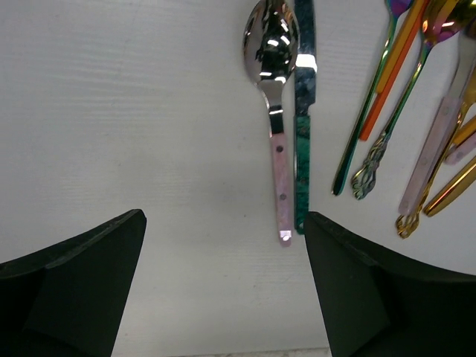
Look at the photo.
| gripper tip distance to the pink-handled silver spoon at (280, 159) | 109 mm |
| gripper lateral delta to the teal-handled knife at (301, 164) | 62 mm right |
| forward reach from the gripper tips to the teal-handled knife at (301, 164) | 88 mm |
